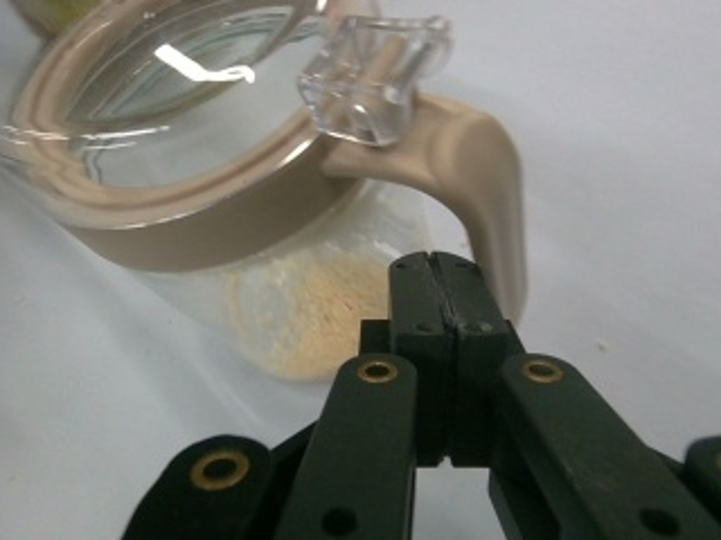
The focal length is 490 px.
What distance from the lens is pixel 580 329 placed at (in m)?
0.15

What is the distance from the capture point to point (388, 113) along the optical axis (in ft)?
0.26

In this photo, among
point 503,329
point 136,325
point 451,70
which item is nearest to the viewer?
point 503,329

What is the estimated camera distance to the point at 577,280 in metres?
0.15

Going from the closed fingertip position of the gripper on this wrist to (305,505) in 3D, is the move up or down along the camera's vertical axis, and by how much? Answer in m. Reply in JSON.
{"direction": "down", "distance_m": 0.017}

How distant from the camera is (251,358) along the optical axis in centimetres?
17.0

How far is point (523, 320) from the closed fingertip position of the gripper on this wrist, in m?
0.06

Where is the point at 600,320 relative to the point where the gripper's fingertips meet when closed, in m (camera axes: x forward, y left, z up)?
(0.036, -0.059, -0.009)

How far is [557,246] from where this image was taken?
16.3 centimetres

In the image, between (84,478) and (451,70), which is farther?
(451,70)

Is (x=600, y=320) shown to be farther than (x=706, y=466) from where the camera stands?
Yes

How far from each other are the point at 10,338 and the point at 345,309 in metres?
0.14

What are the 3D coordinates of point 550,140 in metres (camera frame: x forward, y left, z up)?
(0.185, -0.074, 0.050)

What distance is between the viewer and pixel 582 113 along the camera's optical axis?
18.8 centimetres

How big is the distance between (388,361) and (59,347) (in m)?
0.17

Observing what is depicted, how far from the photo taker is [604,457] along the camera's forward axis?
0.05 m

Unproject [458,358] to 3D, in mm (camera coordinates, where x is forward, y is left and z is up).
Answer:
(74, -15, -14)

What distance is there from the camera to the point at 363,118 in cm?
7.8

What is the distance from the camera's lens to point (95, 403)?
0.18 meters

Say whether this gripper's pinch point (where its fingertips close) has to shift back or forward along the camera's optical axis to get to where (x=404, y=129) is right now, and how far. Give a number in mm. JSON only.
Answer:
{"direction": "back", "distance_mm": 32}

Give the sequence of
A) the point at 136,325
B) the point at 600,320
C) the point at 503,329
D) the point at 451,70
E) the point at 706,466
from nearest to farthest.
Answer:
the point at 706,466
the point at 503,329
the point at 600,320
the point at 136,325
the point at 451,70

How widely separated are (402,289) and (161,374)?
123 mm

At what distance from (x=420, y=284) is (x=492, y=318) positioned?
0.02 metres

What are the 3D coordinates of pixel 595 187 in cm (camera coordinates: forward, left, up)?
(17.0, -8.5, 3.0)

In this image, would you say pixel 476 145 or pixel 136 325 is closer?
pixel 476 145

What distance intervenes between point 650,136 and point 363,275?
0.12 meters
